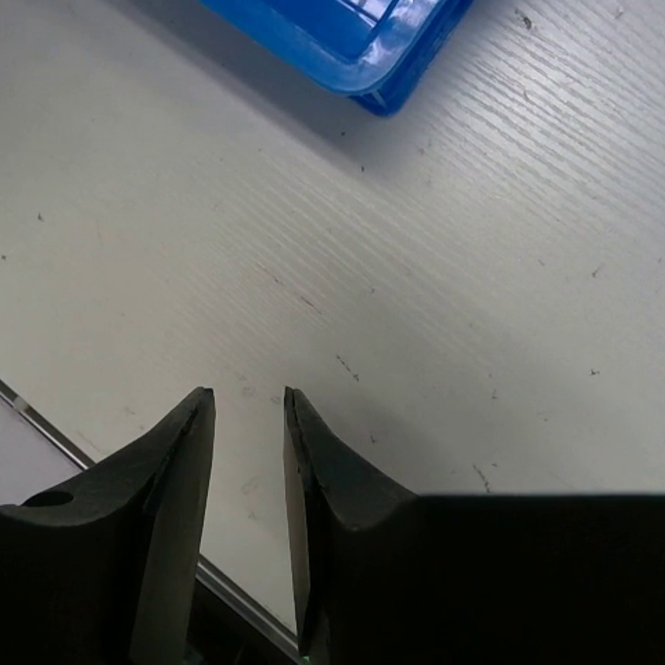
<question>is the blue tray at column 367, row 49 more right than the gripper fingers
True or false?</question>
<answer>True.</answer>
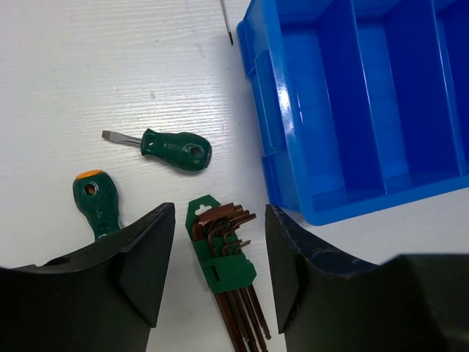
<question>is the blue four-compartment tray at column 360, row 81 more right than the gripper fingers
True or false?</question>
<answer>True.</answer>
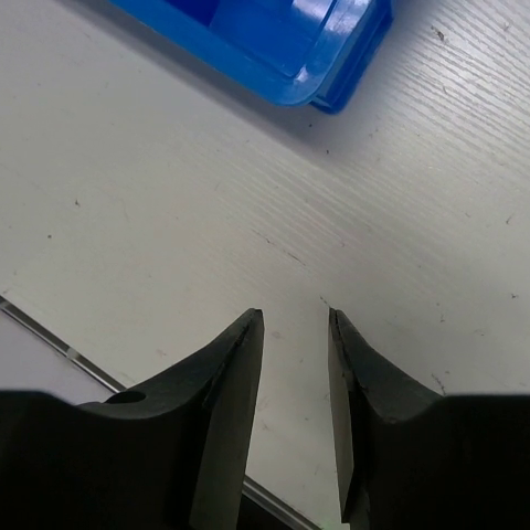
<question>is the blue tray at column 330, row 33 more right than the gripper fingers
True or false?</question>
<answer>True.</answer>
